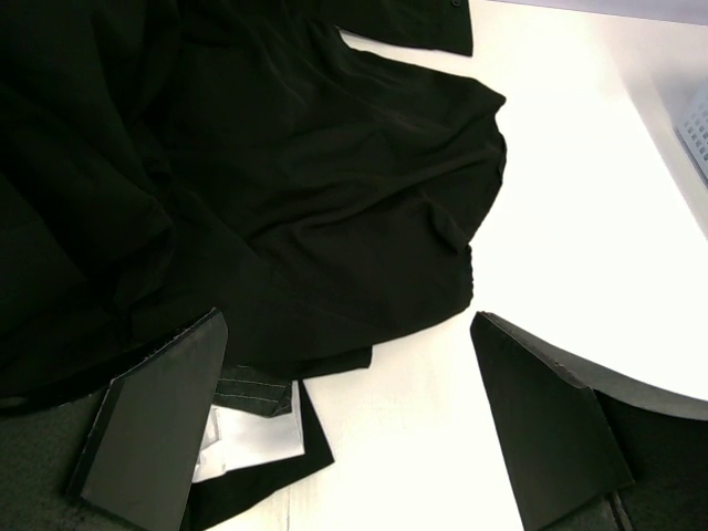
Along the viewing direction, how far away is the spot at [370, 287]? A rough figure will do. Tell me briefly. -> Around 367 mm.
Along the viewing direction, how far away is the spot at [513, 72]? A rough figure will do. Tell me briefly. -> Around 550 mm.
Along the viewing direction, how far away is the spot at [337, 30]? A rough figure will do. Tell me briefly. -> Around 515 mm.
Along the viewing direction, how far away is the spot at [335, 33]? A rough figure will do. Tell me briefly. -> Around 508 mm.
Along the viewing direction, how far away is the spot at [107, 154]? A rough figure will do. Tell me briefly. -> Around 176 mm.
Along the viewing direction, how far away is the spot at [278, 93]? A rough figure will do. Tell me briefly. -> Around 399 mm.
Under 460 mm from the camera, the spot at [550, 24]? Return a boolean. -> False
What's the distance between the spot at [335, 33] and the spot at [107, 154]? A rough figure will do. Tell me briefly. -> Around 413 mm.
